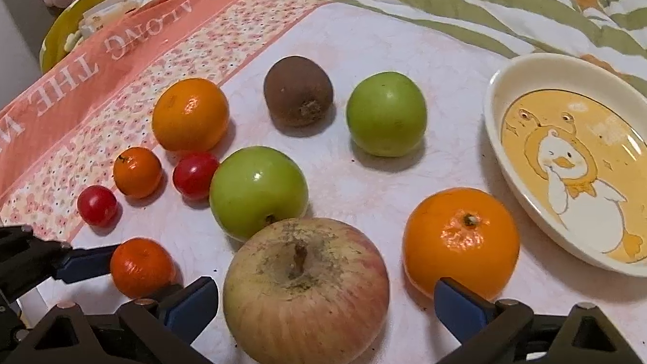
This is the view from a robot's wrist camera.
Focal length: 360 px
Which way does the brown kiwi @ <297, 89> slide in the picture if it's pulled toward the orange @ <460, 235>, right or left?
right
Assuming identical actual sizes, which would cover more pixels: the brown kiwi @ <297, 89> or the red-yellow apple @ <305, 296>?
the red-yellow apple
Which side of the orange @ <460, 235>, right or left in the camera view, faces away from the brown kiwi @ <297, 89>?
right
